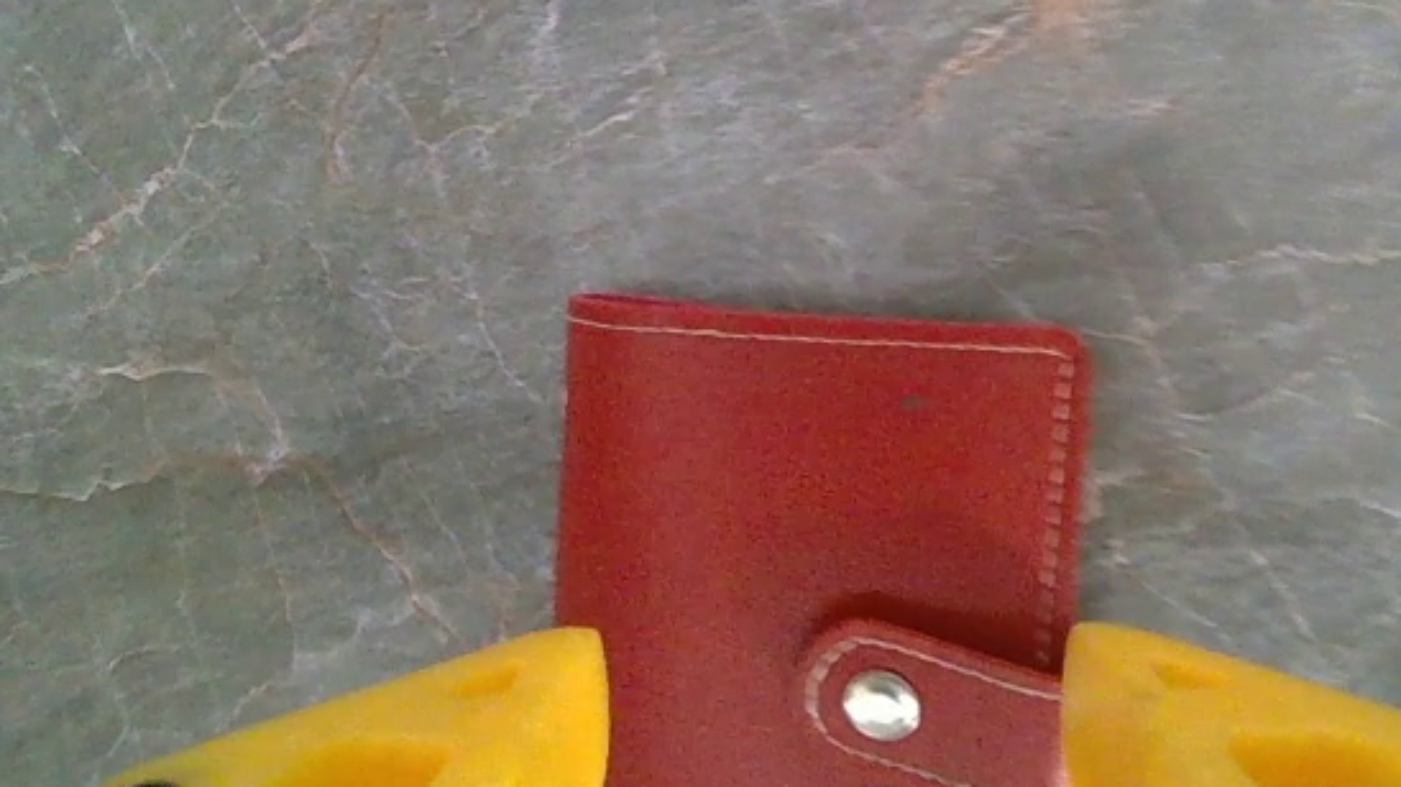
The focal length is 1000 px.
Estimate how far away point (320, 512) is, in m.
0.176
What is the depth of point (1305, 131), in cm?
13.5
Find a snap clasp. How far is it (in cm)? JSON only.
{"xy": [883, 706], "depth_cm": 13.7}
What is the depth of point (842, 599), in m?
0.141
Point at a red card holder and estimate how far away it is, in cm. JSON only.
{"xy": [819, 486], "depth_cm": 14.1}
